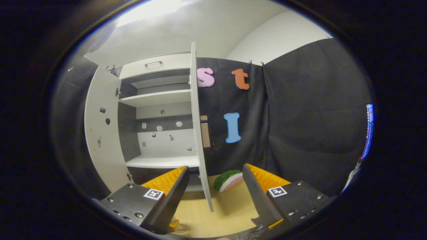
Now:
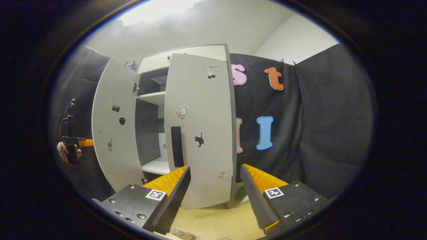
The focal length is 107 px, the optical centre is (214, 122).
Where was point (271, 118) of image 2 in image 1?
[237, 114]
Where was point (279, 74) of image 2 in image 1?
[246, 75]
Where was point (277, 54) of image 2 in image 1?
[247, 56]
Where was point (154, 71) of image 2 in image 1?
[134, 77]
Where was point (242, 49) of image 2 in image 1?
[216, 51]
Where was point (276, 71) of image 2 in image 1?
[242, 72]
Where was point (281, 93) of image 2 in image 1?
[246, 92]
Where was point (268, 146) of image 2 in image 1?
[237, 140]
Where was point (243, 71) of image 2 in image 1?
[211, 74]
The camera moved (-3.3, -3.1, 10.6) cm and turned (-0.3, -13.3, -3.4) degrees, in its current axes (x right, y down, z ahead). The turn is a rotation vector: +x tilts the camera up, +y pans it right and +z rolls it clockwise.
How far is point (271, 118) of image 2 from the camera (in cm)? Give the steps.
Match in image 1: (237, 114)
Lens distortion: too large to triangulate
Estimated depth ≈ 80.6 cm
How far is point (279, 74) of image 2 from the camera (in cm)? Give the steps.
Match in image 1: (246, 75)
Lens distortion: too large to triangulate
Estimated depth ≈ 81.5 cm
